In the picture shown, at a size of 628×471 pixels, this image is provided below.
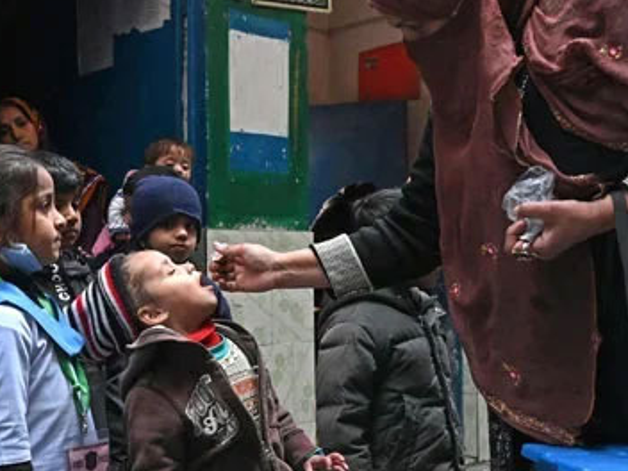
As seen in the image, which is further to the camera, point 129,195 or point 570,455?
point 129,195

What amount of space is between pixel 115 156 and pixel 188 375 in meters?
3.33

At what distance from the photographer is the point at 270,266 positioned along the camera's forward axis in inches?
84.4

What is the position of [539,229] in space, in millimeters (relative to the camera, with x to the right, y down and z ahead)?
(314, -9, 1505)

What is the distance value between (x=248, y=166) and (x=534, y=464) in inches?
147

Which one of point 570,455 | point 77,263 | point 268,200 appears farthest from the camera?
point 268,200

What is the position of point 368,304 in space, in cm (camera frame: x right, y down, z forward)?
(17, 21, 328)

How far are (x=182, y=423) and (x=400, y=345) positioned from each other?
1.01m

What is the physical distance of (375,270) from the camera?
2073 millimetres

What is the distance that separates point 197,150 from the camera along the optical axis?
16.9ft

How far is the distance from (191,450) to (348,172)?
546 cm

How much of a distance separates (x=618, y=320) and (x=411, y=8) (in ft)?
1.98

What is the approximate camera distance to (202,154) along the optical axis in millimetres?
5122

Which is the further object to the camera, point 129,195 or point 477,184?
point 129,195

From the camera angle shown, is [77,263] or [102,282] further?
[77,263]

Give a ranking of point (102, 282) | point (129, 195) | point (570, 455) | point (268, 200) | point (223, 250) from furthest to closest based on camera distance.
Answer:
1. point (268, 200)
2. point (129, 195)
3. point (102, 282)
4. point (223, 250)
5. point (570, 455)

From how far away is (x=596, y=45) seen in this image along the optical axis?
5.04 feet

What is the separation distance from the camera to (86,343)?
258cm

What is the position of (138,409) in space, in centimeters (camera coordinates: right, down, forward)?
(-40, 39, 240)

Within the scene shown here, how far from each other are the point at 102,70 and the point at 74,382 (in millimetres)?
3568

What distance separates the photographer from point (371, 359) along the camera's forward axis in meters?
3.14

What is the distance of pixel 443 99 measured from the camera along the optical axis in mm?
1804

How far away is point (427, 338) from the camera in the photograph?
3.33 metres
